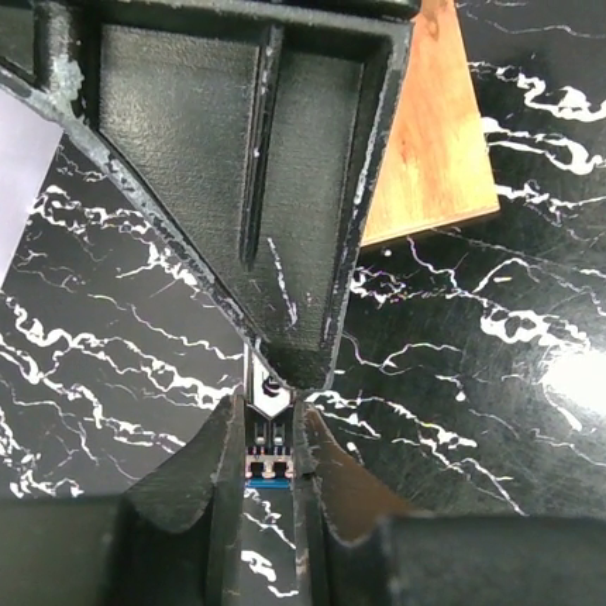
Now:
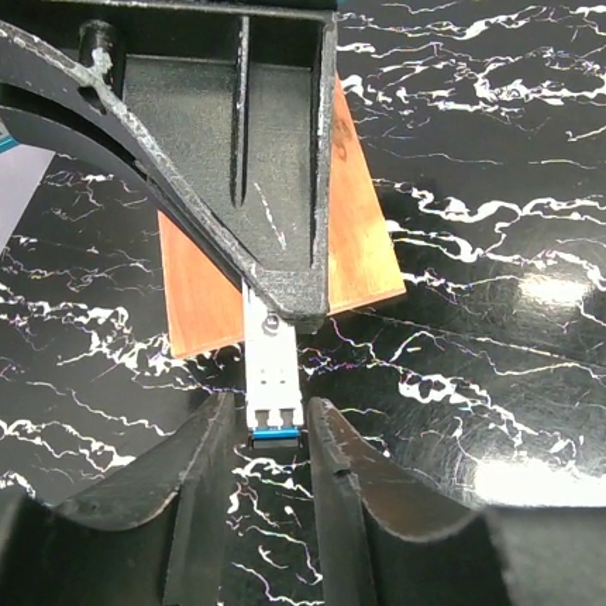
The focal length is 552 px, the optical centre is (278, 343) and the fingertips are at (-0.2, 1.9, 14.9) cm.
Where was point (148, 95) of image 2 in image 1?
[136, 75]
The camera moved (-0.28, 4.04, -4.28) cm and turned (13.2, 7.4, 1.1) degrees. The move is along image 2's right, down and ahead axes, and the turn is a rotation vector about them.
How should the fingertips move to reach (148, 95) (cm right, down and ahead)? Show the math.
Same point in image 1: (136, 75)
Lens distortion: small
Corrected for the turn = (136, 75) rotated by (-13.2, -7.4, -1.1) degrees = (68, 214)
Shift in y = 214 - 95 = 119 px
Pixels from centre = 214 - 343 = -129 px
Depth = (focal length · move down - pixels from centre · move ahead) / shift = (552 · 4.04 - (-129) · (-4.28)) / 119 = (2230.08 - 552.12) / 119 = 1677.96 / 119 = 14.1 cm
Right of the camera = (x - centre x) · depth / focal length = (148 - 278) · 14.1 / 552 = -3.3 cm
Down from the camera = (y - centre y) · depth / focal length = (95 - 343) · 14.1 / 552 = -6.3 cm
Offset = (right, down, depth) - fingertips = (-3.3, -6.3, 14.1) - (-0.2, 1.9, 14.9) = (-3.1, -8.2, -0.8) cm
Between the fingers? no
